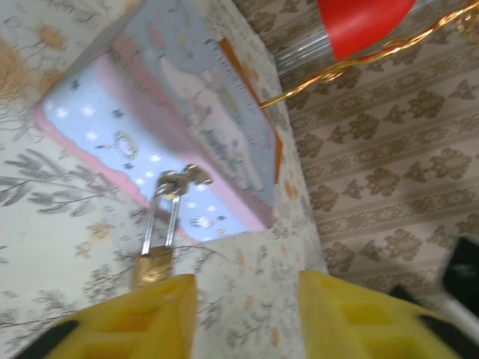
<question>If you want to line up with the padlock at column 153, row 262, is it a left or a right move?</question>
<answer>Left, I think.</answer>
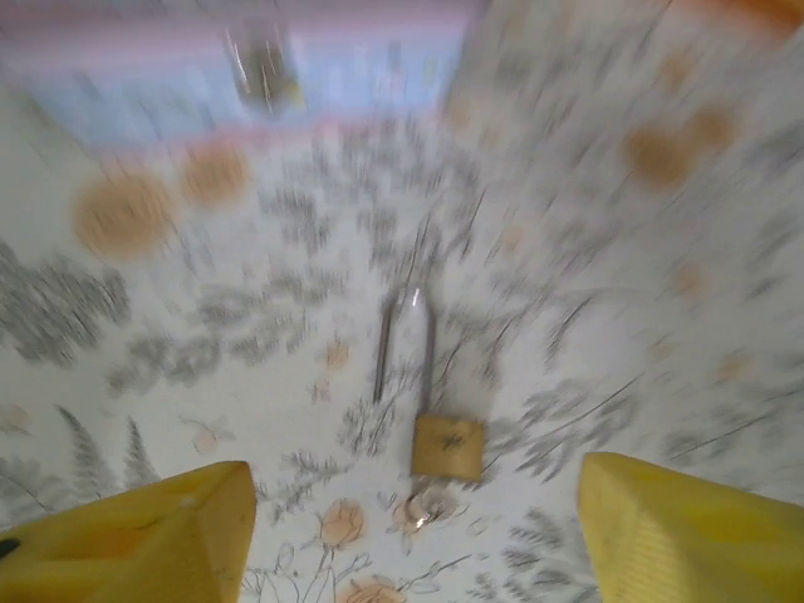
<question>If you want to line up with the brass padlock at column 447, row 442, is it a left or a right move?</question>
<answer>Right, I think.</answer>
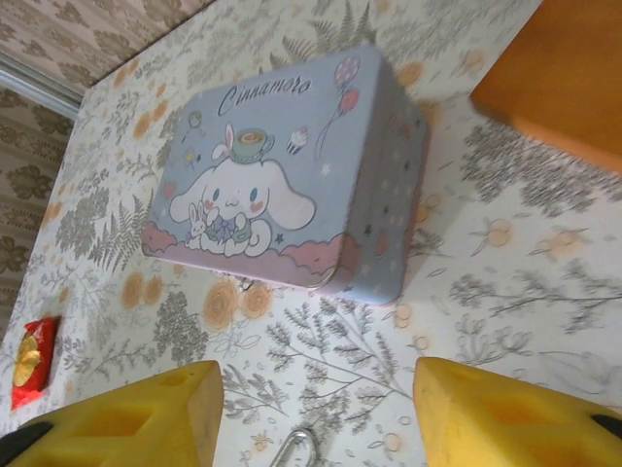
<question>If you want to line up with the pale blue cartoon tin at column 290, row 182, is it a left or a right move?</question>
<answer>Left, I think.</answer>
